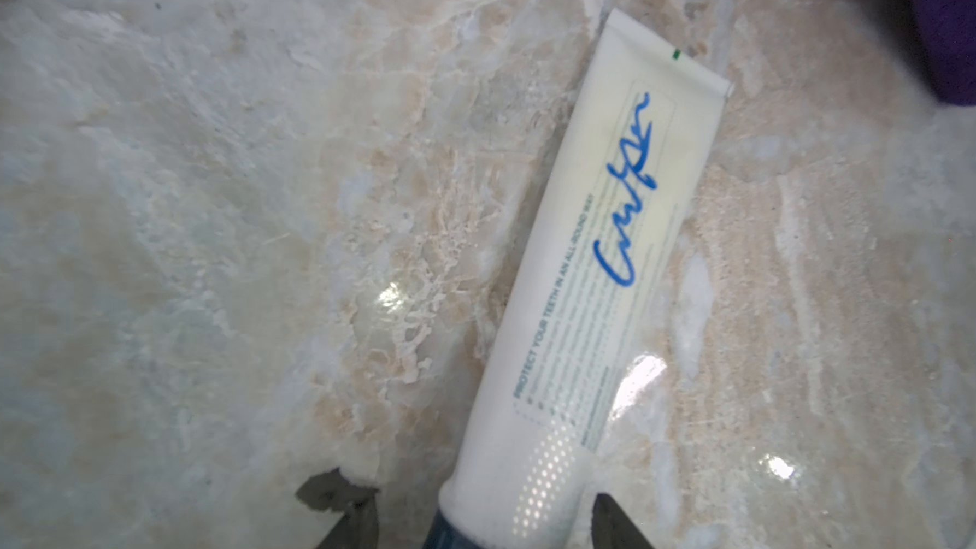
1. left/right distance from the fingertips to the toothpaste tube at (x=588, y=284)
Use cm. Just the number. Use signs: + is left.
-2.6
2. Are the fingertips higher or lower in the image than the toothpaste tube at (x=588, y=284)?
lower
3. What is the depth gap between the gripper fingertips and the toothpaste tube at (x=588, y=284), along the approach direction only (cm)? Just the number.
2.7
